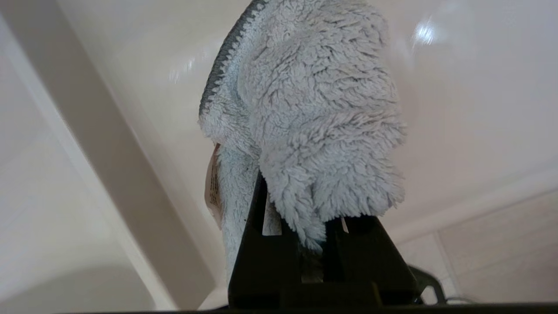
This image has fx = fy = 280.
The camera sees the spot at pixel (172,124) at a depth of 9.9 inches.
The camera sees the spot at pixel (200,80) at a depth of 9.4 inches.
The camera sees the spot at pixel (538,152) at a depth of 8.1 inches.
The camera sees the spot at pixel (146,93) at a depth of 9.8 inches.
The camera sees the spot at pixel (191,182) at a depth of 10.3 inches.
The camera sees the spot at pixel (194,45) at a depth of 9.1 inches.
